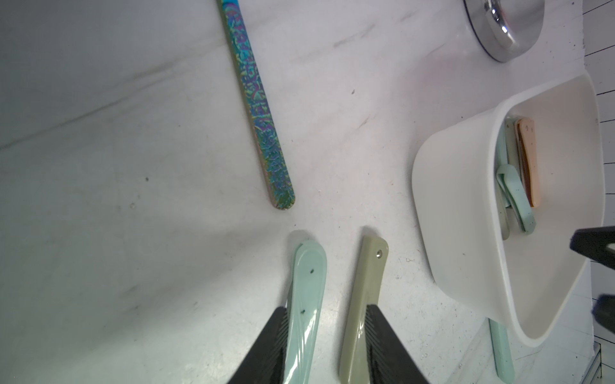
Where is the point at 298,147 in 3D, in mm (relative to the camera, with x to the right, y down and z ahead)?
(-12, -27, 134)

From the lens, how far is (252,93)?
0.115m

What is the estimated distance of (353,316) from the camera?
14.5 cm

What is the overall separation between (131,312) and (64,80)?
93mm

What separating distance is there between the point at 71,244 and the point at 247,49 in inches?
4.44

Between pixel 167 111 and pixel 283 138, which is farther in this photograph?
pixel 283 138

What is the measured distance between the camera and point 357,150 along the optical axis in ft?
0.510

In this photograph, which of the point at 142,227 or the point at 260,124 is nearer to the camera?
the point at 142,227

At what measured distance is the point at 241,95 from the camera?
0.384ft

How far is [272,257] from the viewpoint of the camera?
0.125 metres

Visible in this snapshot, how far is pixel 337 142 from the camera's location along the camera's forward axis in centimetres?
14.7

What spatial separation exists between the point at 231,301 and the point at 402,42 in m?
0.215

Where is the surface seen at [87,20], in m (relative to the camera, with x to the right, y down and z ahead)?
(-0.094, -0.066, 0.088)

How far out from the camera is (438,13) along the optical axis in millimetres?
201

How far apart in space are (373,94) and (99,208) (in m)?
0.170

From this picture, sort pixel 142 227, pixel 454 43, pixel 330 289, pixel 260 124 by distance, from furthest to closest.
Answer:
1. pixel 454 43
2. pixel 330 289
3. pixel 260 124
4. pixel 142 227

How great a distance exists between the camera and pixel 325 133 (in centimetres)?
14.3

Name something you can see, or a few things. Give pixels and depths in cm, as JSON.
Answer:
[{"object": "mint folding knife", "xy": [307, 292], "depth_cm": 13.3}, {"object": "table", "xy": [133, 199], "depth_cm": 9.5}, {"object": "olive folding knife", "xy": [364, 292], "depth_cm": 14.5}]
